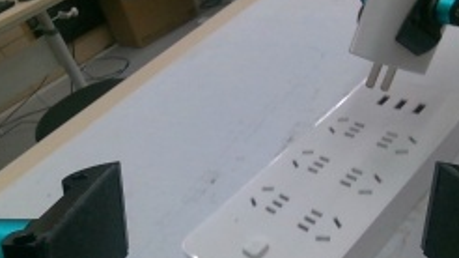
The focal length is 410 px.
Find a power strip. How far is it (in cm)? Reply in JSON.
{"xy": [280, 251], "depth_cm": 22.0}
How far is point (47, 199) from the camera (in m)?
0.376
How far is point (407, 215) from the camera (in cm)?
25.3
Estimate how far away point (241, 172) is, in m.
0.337
